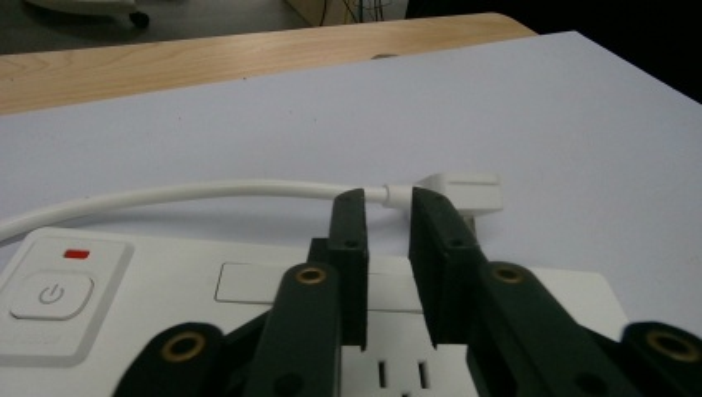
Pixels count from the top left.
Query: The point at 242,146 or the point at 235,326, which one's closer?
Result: It's the point at 235,326.
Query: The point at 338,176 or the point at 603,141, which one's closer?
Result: It's the point at 338,176.
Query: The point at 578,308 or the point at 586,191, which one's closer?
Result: It's the point at 578,308.
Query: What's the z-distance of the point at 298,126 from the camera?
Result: About 21.3 cm.
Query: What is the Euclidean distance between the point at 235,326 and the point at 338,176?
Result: Around 10.3 cm.
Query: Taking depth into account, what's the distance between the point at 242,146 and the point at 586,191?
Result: I'd say 21.1 cm.
